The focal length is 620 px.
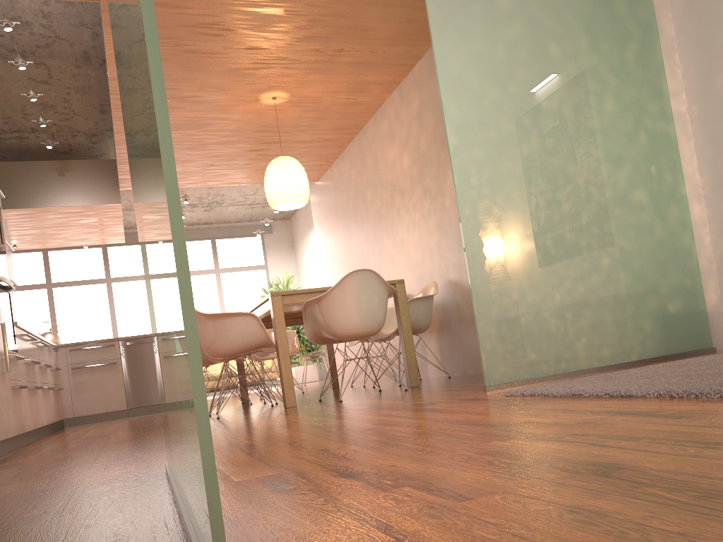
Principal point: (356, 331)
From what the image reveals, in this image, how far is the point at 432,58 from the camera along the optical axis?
208 inches

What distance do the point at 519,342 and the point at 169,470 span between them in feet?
6.89

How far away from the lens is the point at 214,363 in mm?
5759

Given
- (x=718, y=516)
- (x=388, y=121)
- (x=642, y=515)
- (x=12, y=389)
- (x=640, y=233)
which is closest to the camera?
(x=718, y=516)

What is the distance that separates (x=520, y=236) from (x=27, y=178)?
6459 mm

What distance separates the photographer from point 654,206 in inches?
145

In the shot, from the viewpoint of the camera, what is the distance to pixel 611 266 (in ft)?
11.6

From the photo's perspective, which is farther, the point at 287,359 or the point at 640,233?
the point at 287,359

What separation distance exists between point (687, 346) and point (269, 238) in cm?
1017

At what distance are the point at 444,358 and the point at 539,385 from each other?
288 centimetres

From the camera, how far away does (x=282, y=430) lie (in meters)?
2.69

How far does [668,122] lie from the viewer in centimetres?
377

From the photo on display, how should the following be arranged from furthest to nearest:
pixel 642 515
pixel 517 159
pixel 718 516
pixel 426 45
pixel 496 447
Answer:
pixel 426 45, pixel 517 159, pixel 496 447, pixel 642 515, pixel 718 516

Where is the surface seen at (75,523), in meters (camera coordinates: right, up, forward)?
(-0.59, -0.40, 1.30)

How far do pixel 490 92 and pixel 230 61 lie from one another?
257cm

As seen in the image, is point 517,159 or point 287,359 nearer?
point 517,159

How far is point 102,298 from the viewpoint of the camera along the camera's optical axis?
11715 mm

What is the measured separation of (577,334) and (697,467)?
2.49 metres

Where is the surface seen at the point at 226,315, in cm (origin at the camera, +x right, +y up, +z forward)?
(-90, 11, 430)

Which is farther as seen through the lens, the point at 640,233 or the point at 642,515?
the point at 640,233

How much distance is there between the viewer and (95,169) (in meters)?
7.71

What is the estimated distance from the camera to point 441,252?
5.54 m

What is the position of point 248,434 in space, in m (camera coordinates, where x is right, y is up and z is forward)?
(-0.48, -0.46, 2.76)
